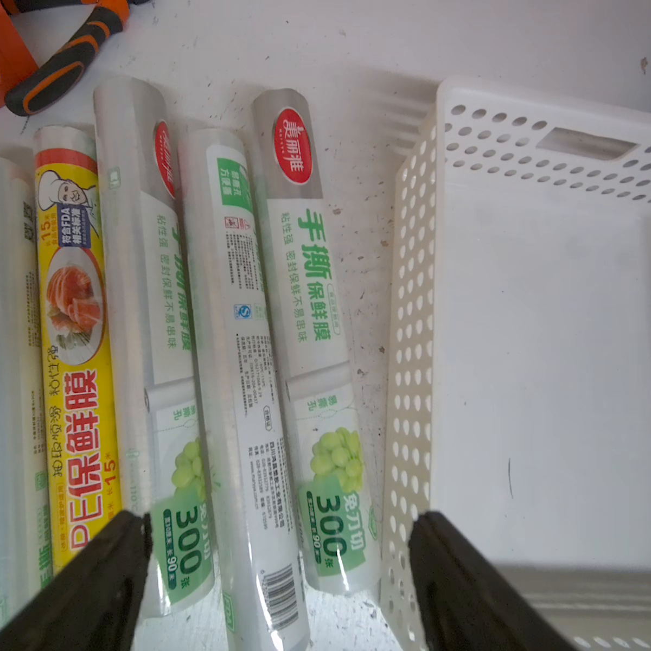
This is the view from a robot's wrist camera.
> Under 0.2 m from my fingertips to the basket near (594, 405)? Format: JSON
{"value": false}
